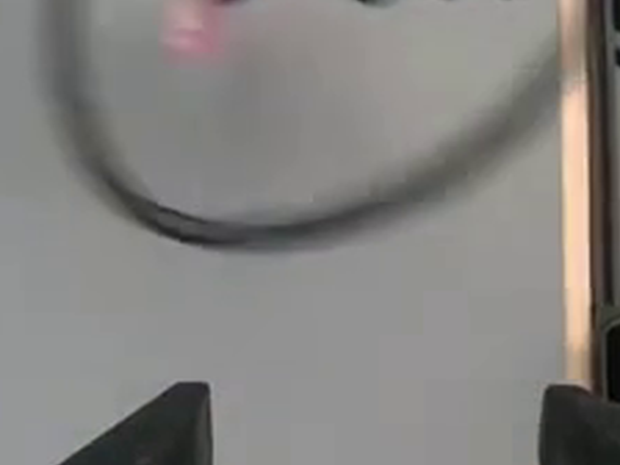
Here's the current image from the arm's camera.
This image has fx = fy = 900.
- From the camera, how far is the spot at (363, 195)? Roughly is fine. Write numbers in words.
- thirty-nine centimetres
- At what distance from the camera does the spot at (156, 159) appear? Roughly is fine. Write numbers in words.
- thirty-five centimetres
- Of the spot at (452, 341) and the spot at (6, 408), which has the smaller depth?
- the spot at (6, 408)
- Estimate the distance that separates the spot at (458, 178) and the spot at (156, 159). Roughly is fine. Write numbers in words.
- fifteen centimetres
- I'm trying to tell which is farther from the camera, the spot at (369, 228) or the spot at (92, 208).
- the spot at (369, 228)
